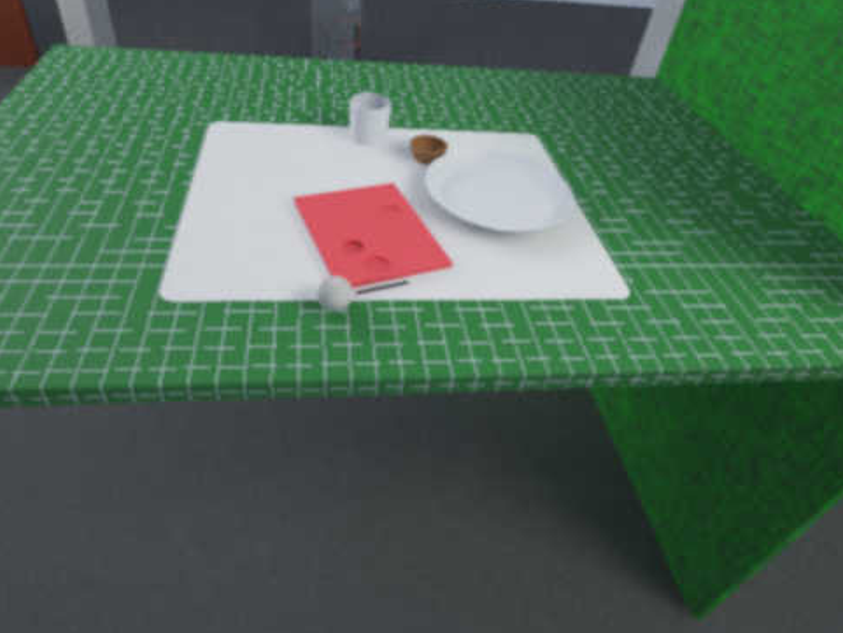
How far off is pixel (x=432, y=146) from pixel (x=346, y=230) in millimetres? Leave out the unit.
281

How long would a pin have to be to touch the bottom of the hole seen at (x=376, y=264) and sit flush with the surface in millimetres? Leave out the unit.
5

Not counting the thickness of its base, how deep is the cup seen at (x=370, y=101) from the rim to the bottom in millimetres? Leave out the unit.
63

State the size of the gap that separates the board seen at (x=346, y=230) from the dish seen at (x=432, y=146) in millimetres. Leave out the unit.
82

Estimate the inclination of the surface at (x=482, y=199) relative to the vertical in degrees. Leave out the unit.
90

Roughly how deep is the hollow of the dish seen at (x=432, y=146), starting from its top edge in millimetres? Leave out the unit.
25

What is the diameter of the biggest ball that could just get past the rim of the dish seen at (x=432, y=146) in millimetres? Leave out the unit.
55

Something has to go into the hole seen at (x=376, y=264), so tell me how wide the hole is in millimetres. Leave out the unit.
34

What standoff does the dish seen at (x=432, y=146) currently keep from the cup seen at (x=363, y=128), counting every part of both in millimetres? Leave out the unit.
50

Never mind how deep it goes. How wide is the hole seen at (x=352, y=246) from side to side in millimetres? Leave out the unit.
29

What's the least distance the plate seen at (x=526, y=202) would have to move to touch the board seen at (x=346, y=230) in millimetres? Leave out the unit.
33

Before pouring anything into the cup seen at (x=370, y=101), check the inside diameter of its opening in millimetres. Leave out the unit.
63

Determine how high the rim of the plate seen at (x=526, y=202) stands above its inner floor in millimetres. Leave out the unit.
19

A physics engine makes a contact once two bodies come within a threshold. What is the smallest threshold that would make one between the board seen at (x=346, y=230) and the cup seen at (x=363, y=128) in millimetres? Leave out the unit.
127

